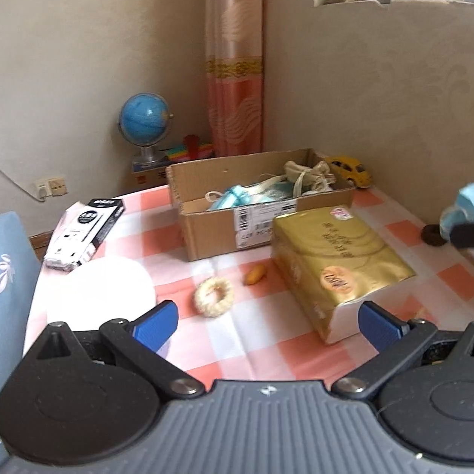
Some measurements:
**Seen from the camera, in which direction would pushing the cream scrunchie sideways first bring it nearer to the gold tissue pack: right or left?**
Right

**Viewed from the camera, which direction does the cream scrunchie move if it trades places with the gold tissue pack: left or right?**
Right

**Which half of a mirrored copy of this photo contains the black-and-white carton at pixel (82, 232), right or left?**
Right

